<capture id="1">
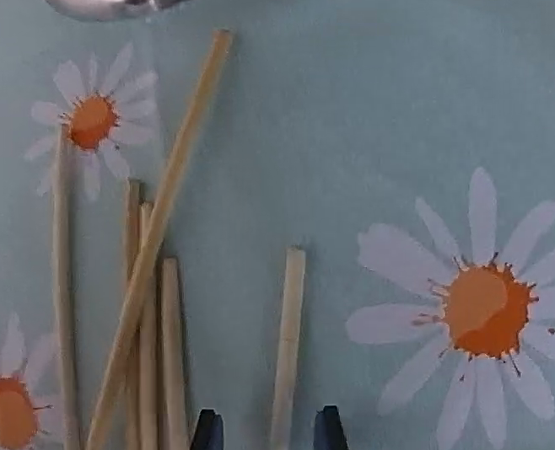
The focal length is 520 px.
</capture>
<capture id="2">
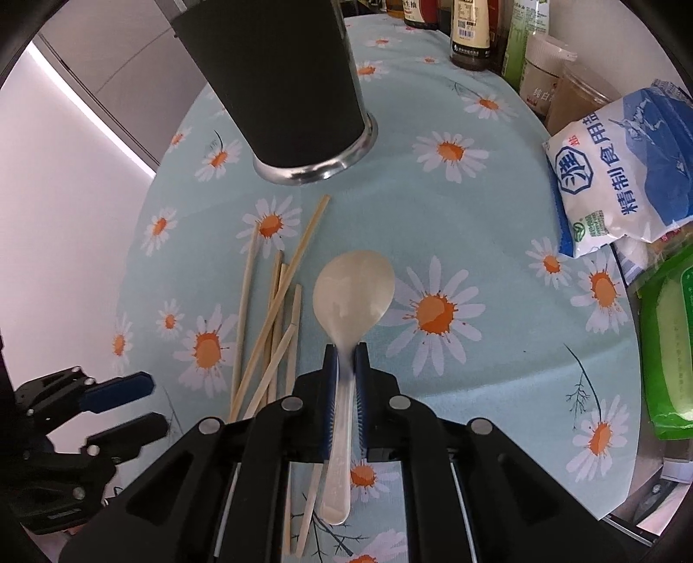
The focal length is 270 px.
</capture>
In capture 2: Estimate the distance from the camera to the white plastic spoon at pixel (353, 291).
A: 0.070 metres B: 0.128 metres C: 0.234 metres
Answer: B
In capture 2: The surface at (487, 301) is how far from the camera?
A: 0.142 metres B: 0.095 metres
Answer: A
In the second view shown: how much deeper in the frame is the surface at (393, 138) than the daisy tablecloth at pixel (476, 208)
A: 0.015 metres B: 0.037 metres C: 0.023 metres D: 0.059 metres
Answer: B
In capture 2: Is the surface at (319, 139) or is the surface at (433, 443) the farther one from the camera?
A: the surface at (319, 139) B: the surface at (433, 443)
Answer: A
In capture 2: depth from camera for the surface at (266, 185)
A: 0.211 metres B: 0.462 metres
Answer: A
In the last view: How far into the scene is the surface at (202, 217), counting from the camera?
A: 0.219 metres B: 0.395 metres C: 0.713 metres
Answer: A
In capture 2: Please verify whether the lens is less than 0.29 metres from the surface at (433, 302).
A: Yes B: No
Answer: A
